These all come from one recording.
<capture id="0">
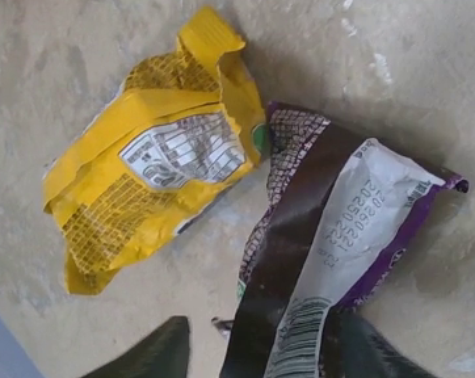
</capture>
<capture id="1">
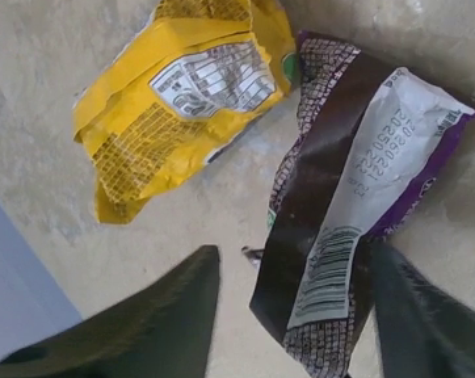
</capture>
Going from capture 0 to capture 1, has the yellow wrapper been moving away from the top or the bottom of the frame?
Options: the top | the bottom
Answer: the bottom
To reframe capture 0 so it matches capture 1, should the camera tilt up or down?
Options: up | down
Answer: down
